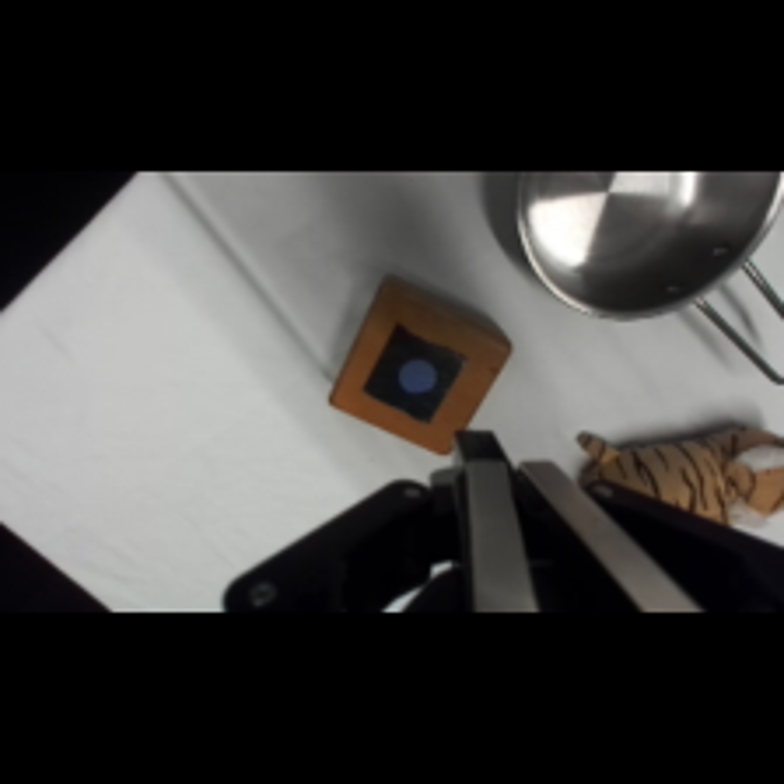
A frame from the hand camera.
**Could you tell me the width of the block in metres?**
0.088 m wide.

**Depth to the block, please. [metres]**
0.262 m, roughly.

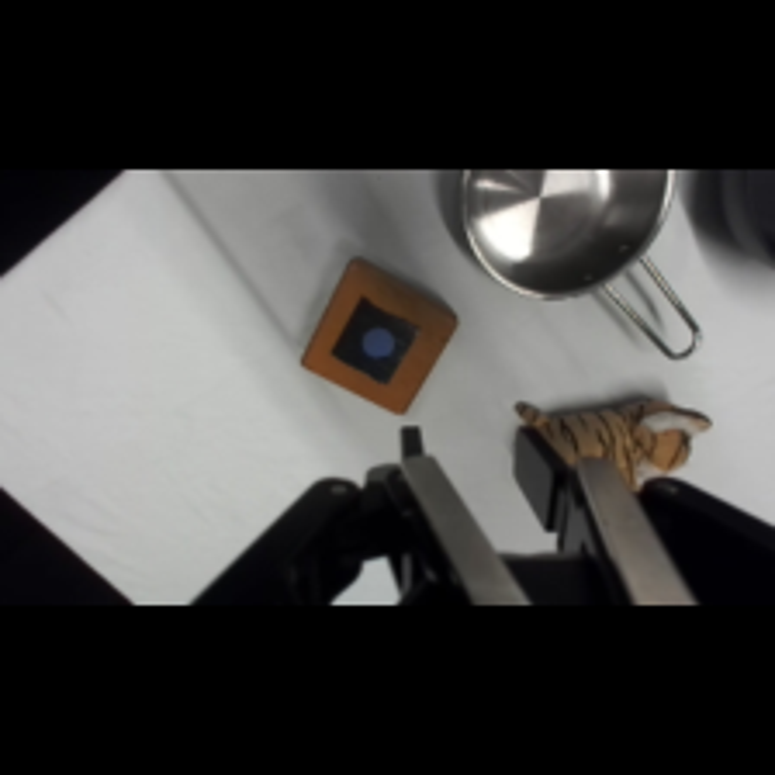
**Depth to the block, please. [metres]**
0.305 m, roughly.

